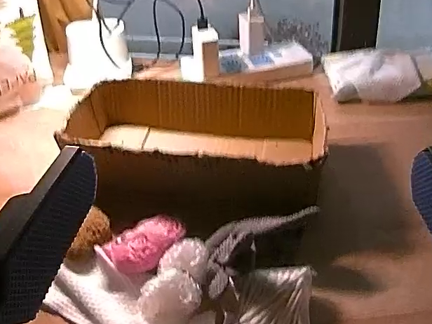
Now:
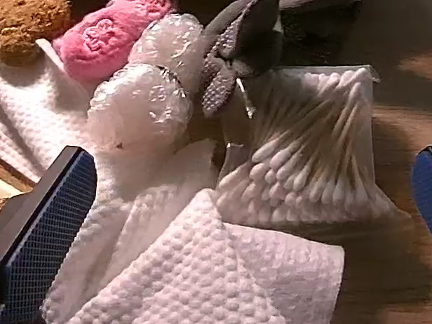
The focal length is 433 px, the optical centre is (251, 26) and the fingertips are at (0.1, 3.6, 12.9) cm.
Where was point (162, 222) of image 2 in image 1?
out of view
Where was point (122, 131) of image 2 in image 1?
[163, 306]
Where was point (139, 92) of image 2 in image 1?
[173, 286]
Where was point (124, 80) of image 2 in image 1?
[162, 278]
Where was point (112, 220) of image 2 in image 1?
out of view
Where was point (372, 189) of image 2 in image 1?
out of view
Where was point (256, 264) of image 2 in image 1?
out of view
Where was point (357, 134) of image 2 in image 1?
[301, 306]
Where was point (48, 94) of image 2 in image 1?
[101, 280]
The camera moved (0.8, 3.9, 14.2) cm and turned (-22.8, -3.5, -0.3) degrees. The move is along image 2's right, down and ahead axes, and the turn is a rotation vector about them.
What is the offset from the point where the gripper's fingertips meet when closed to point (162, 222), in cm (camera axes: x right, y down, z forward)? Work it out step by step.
In image 1: out of view, so can't triangulate
Depth ≈ 15.6 cm
Right of the camera ≈ -3.5 cm
Down from the camera ≈ 7.7 cm
From the fingertips = (right, down, depth) − fingertips = (-3.5, 7.7, 15.6) − (0.1, 3.6, 12.9) = (-3.6, 4.1, 2.7) cm
Would the fingertips close on that exact spot? no
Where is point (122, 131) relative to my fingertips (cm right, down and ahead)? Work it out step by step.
In image 1: (163, 306)
Lens distortion: too large to triangulate
Depth ≈ 16.8 cm
Right of the camera ≈ -5.3 cm
Down from the camera ≈ 4.3 cm
From the fingertips = (right, down, depth) − fingertips = (-5.3, 4.3, 16.8) − (0.1, 3.6, 12.9) = (-5.4, 0.7, 3.9) cm
Would the fingertips close on that exact spot? no
